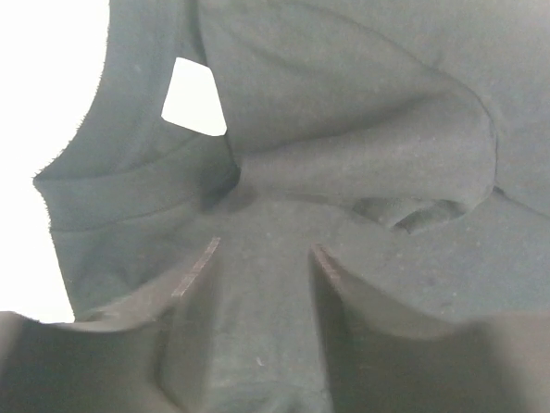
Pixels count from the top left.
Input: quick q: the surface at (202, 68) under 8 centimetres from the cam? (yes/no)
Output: no
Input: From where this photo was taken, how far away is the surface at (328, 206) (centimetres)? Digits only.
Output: 22.9
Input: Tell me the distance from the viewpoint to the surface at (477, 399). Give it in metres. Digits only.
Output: 0.034
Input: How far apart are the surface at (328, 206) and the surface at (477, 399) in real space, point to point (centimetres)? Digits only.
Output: 19.6
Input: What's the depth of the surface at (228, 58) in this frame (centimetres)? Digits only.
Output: 17.8
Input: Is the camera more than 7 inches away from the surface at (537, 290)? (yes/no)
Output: yes
